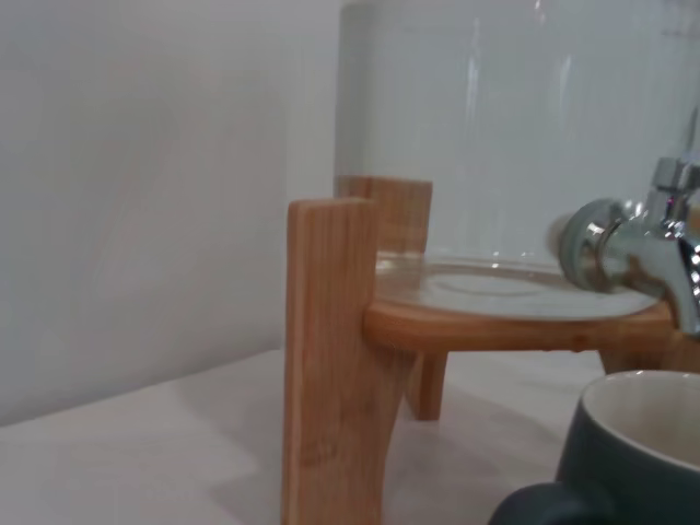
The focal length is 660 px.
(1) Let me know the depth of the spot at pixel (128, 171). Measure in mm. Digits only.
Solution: 398
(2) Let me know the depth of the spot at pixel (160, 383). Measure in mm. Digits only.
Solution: 434
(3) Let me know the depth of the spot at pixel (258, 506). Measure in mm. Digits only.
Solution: 303
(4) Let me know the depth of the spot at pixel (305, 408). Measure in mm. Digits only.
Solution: 251
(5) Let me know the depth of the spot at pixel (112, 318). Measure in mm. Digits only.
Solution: 411
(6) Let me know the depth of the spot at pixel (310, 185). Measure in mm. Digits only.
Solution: 507
